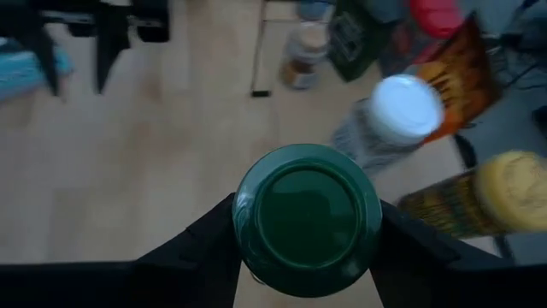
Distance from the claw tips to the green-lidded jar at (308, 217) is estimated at 2.9 cm.
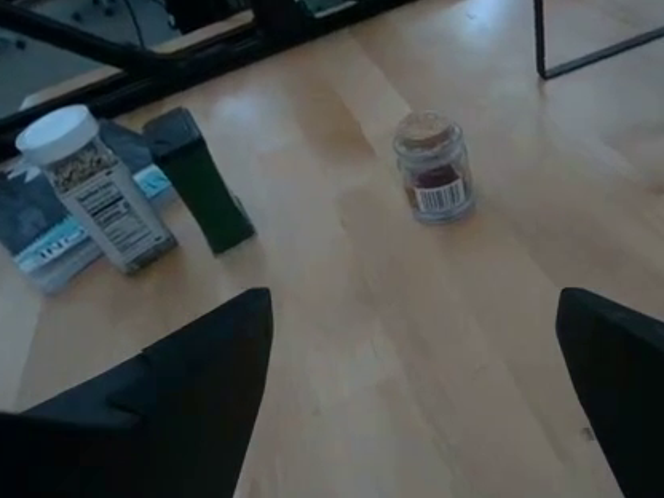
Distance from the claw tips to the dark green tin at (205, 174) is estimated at 23.2 cm.
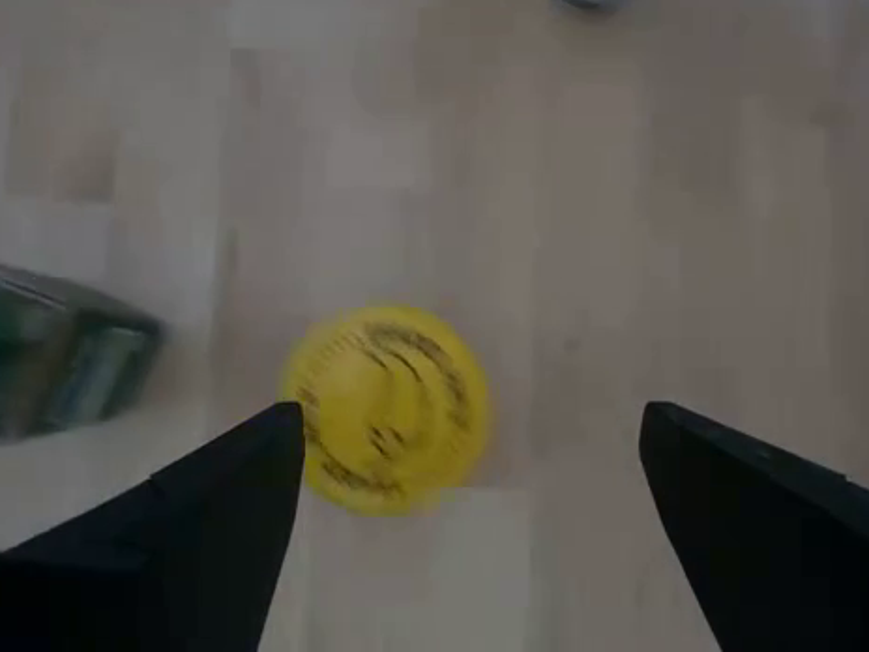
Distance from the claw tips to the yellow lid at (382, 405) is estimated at 3.1 cm.
